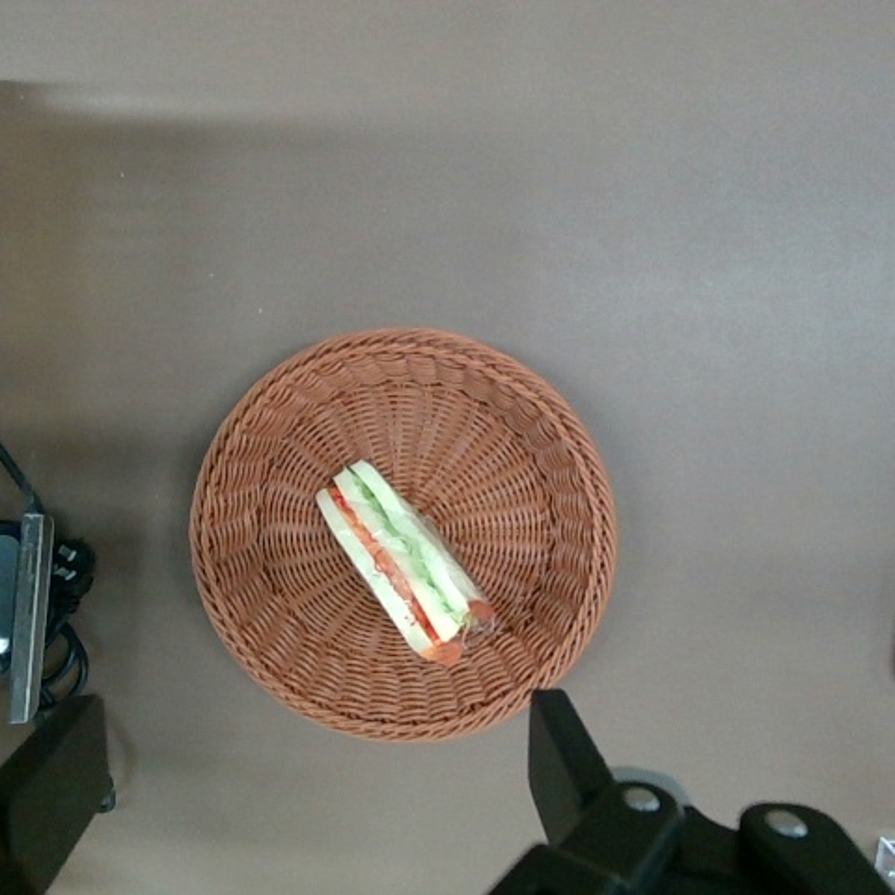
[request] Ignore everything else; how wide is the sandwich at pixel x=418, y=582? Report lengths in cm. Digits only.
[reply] 5.7
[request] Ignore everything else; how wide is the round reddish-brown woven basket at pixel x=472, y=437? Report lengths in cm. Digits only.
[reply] 29.2
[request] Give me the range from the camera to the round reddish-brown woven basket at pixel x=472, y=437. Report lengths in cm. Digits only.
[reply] 52.5
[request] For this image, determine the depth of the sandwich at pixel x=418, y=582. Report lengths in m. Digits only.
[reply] 0.447
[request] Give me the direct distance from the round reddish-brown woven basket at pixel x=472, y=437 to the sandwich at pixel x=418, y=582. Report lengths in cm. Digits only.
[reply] 12.7
